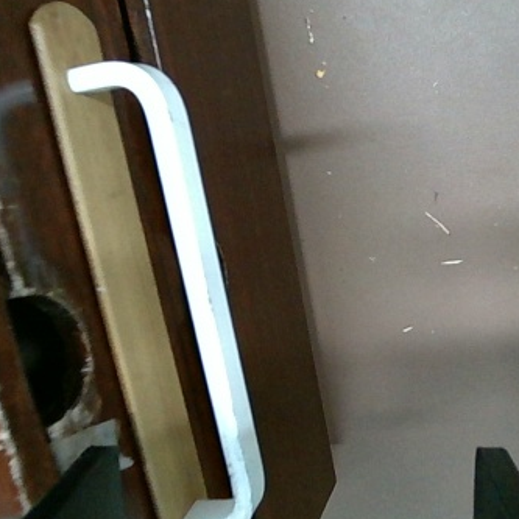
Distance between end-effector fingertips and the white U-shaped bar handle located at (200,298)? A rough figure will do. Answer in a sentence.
Distance from the claw tips to the white U-shaped bar handle located at (200,298) is estimated at 6 cm.
